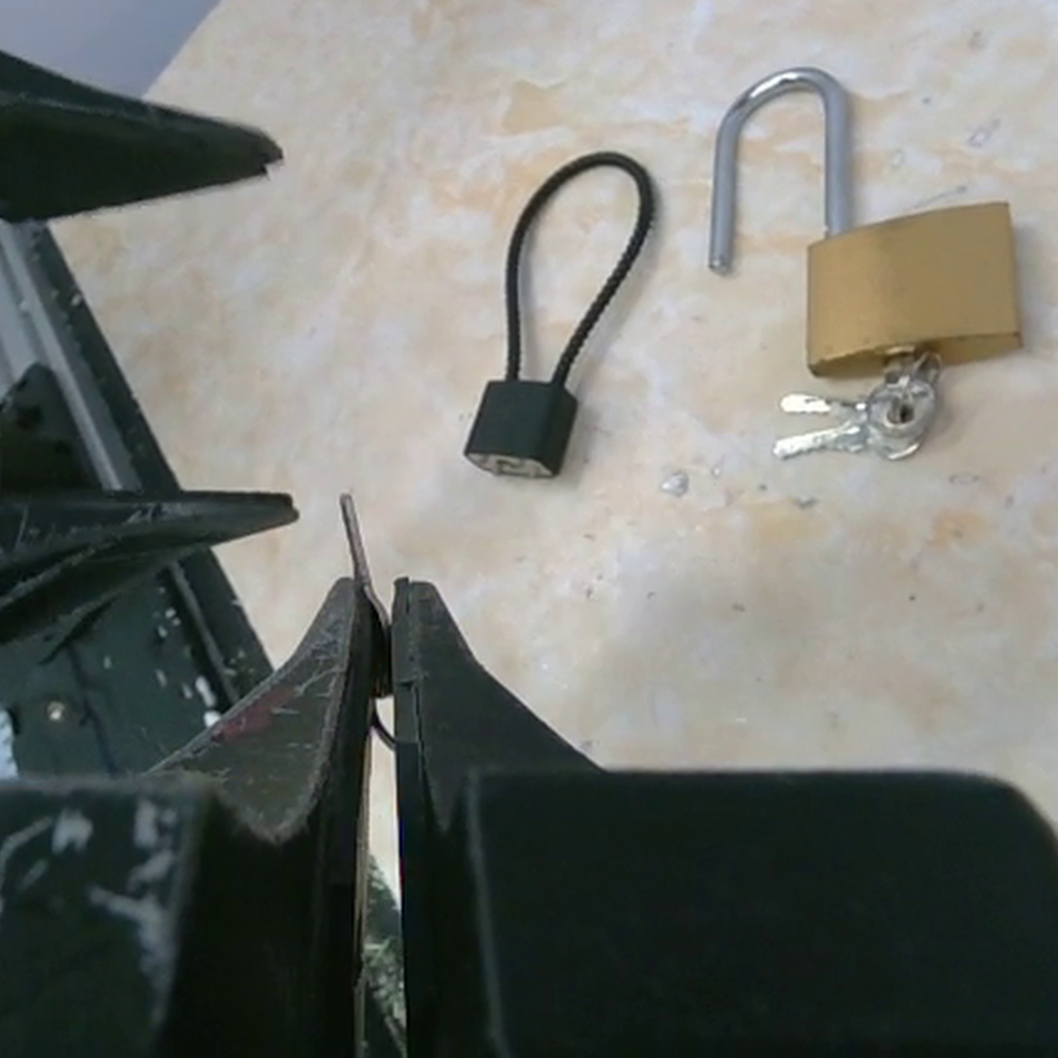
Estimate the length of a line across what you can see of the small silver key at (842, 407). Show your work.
Real span ≈ 4.7 cm
Opposite edges: (781, 407), (935, 407)
Apparent span = 935 - 781 = 154 px
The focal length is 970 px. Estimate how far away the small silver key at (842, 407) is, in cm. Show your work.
Depth = focal length × real span / apparent span = 970 × 4.7 / 154 = 29.6 cm
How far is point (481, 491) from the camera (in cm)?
36.7
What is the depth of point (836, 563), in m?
0.281
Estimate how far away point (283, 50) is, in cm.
57.7
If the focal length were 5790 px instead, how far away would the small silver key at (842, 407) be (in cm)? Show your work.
Depth = focal length × real span / apparent span = 5790 × 4.7 / 154 = 176.7 cm
